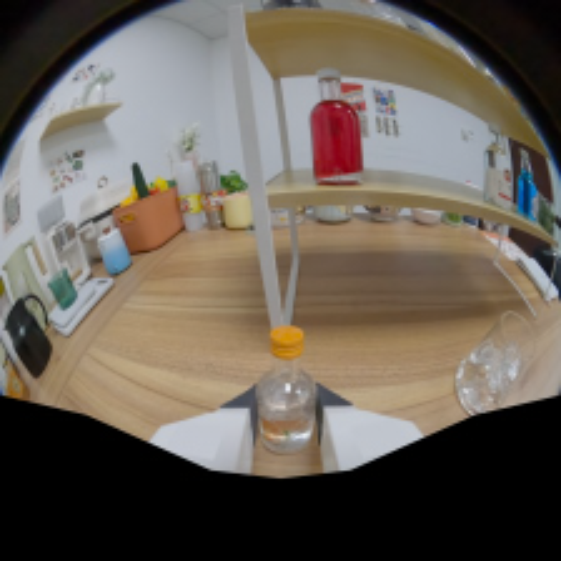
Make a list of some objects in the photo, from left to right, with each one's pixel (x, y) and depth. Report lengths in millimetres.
blue bottle: [111, 246], 412 mm
brown storage basket: [151, 221], 495 mm
yellow plant pot: [239, 211], 543 mm
red liquid bottle: [334, 126], 117 mm

